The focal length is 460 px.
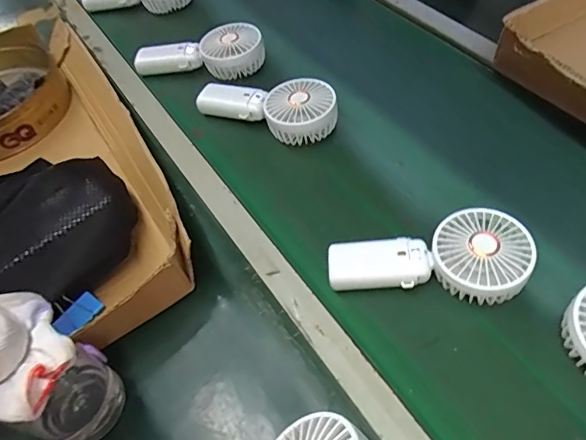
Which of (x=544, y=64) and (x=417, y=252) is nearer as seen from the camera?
(x=417, y=252)

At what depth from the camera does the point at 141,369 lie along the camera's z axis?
0.409m

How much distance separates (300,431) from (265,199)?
0.314 metres

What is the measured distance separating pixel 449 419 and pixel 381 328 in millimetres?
95

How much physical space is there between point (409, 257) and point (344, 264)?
60mm

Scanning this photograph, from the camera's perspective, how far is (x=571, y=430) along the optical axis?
34.8 cm

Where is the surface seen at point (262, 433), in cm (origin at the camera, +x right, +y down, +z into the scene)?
(-2.3, 16.7, 36.0)

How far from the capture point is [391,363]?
41.5 centimetres

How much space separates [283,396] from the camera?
37.4cm

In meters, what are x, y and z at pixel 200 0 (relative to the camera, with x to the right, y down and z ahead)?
(-0.164, -0.390, 0.829)

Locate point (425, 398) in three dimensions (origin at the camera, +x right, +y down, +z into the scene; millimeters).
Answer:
(115, 154, 391)

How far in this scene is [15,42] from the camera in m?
0.634

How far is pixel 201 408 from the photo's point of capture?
1.246ft

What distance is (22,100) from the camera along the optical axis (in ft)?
1.851

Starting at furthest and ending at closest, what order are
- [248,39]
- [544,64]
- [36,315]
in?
[248,39] → [544,64] → [36,315]

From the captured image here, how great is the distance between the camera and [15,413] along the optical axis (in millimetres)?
271

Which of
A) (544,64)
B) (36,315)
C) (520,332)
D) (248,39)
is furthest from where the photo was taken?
(248,39)

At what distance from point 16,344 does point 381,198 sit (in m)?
0.382

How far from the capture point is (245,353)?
40.3 cm

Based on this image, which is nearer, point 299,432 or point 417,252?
point 299,432

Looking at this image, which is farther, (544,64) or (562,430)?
(544,64)

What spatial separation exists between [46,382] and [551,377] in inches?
14.69

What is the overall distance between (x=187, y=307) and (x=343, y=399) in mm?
167
